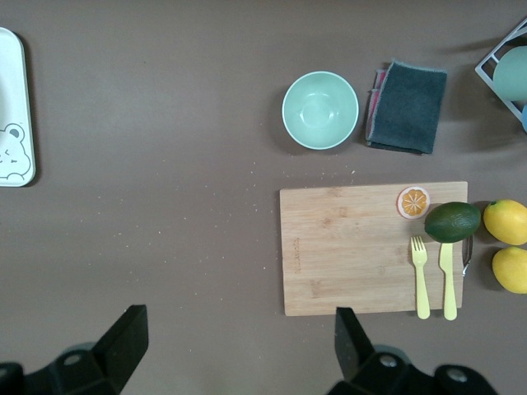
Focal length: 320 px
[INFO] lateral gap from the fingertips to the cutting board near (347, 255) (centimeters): right by 16
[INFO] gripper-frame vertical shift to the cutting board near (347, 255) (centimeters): down by 9
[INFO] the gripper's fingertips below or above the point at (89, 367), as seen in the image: above
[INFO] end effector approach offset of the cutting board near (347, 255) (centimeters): 40
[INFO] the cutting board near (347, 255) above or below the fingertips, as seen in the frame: above
